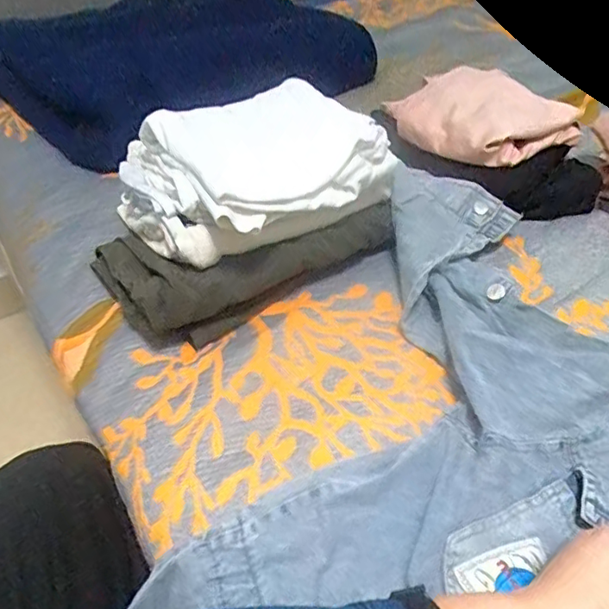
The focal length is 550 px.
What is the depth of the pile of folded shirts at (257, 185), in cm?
56.3
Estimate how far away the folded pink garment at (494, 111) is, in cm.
67.4
